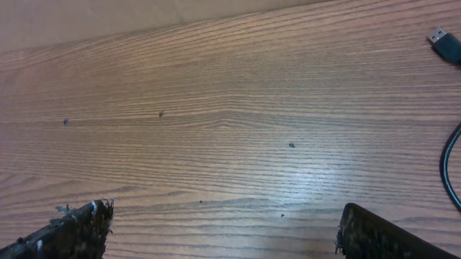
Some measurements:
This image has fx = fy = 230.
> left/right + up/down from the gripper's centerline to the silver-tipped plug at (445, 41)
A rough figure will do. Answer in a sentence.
Shift 22 centimetres to the right and 5 centimetres up.
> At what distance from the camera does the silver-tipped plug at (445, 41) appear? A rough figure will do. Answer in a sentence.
It's 24 centimetres away.
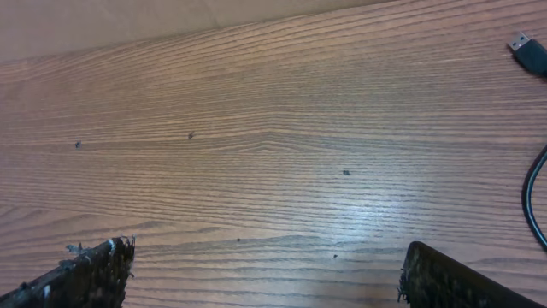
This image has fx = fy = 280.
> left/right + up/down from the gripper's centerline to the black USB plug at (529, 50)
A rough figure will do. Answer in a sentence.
Shift 22 centimetres to the right and 5 centimetres up.
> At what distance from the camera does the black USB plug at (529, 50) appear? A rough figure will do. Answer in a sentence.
It's 24 centimetres away.
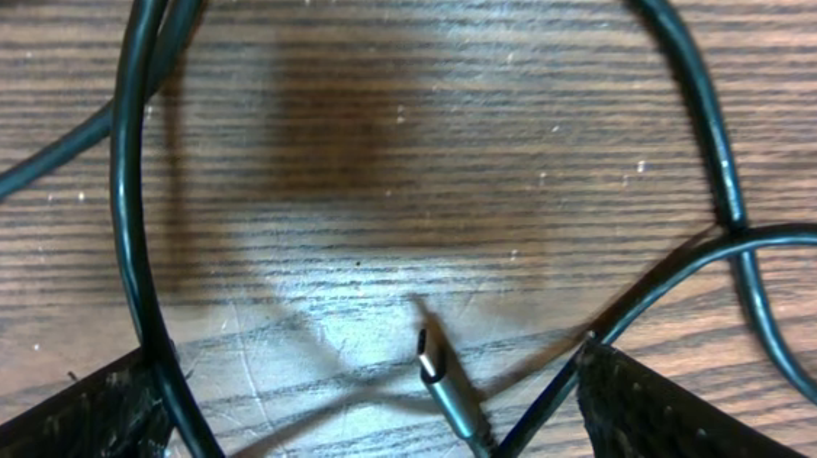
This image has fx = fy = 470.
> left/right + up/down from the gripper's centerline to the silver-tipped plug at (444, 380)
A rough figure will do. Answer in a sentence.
Shift 2 centimetres to the right and 2 centimetres down.
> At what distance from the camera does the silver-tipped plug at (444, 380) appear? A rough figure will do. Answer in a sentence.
It's 11 centimetres away.
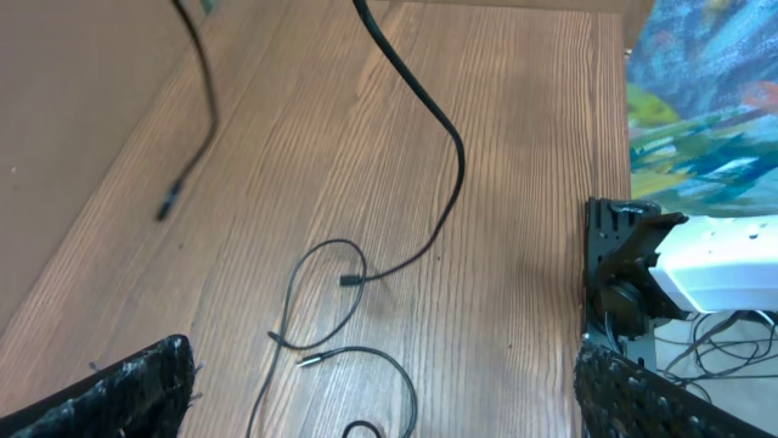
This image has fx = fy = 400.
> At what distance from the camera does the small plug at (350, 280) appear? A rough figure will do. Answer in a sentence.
It's 52 centimetres away.
